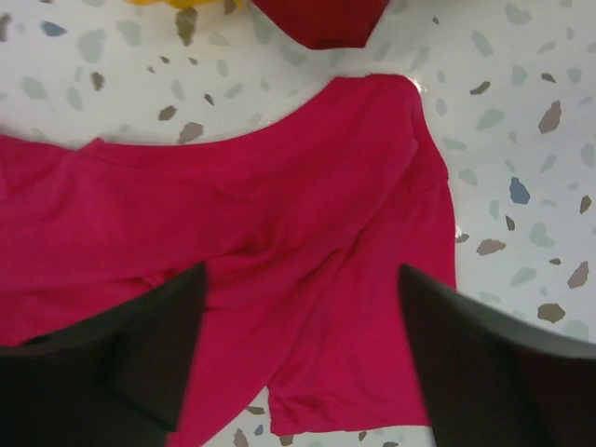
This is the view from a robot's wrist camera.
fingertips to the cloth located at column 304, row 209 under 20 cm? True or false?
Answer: true
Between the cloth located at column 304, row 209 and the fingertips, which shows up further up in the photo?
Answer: the cloth located at column 304, row 209
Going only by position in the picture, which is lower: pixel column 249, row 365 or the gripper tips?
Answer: pixel column 249, row 365
